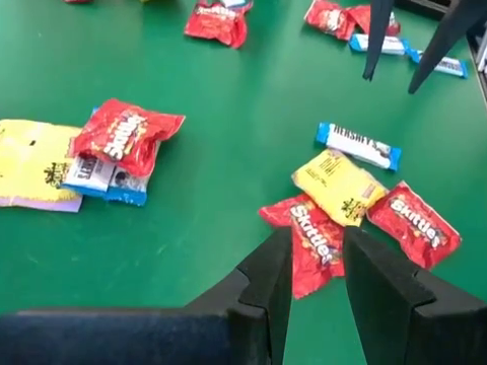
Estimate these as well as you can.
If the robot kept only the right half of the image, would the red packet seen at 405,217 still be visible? yes
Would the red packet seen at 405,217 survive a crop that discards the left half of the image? yes
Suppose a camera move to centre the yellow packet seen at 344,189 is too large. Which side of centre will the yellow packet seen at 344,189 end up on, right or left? left
